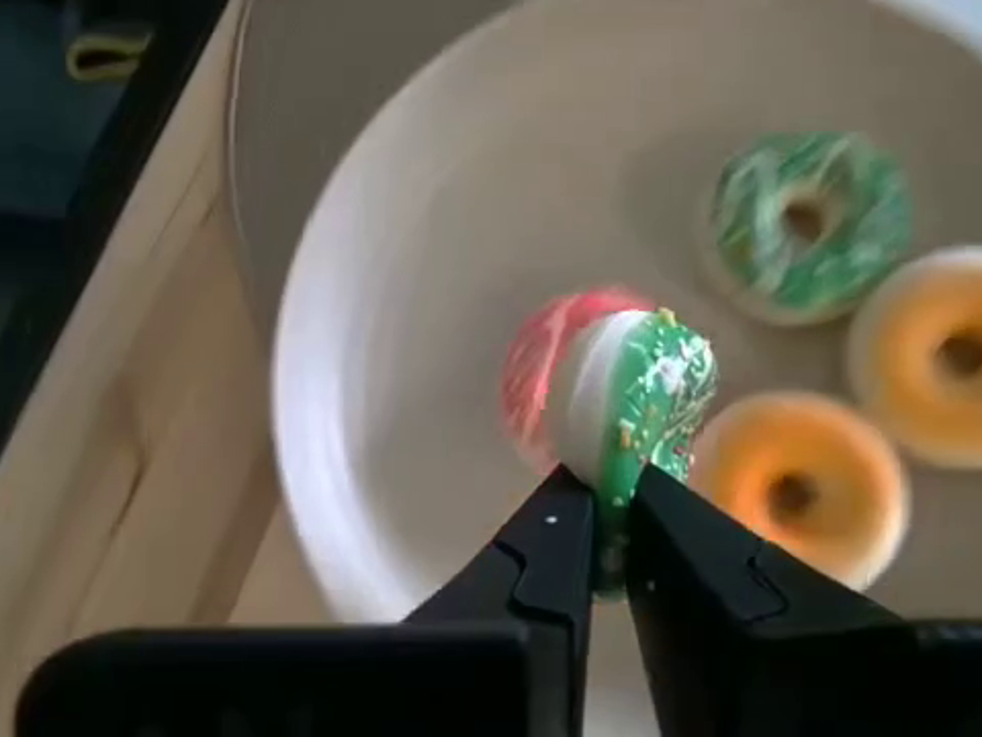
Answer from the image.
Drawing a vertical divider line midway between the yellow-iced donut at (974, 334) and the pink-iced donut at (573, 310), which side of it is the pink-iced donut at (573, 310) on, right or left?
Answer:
Left.
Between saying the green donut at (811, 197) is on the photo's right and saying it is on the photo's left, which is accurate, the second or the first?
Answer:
The first.
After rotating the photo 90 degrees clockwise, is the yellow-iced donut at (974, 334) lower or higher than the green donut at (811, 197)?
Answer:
Lower.
